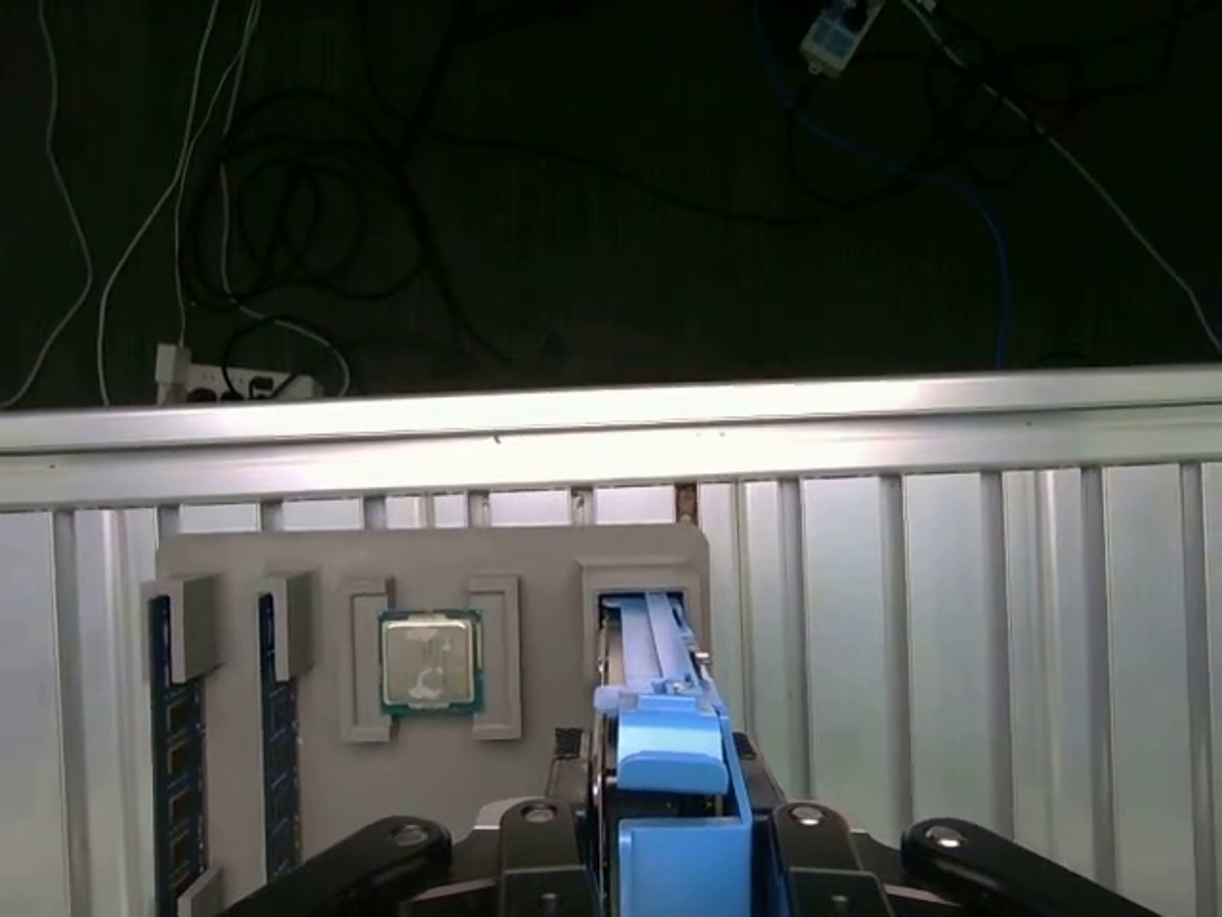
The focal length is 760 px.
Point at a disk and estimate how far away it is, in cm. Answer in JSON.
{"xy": [673, 767], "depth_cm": 12.4}
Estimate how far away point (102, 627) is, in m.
0.290
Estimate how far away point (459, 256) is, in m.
1.119
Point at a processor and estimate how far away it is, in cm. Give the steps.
Location: (430, 661)
Edges: (381, 664), (482, 660)
Apparent size = √((482 - 381)² + (664 - 660)²) = 101 px
Physical size ≈ 3.6 cm
Distance from the camera = focal length · physical size / apparent size = 760 · 3.6 / 101 = 27.1 cm
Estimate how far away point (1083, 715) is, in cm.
29.7
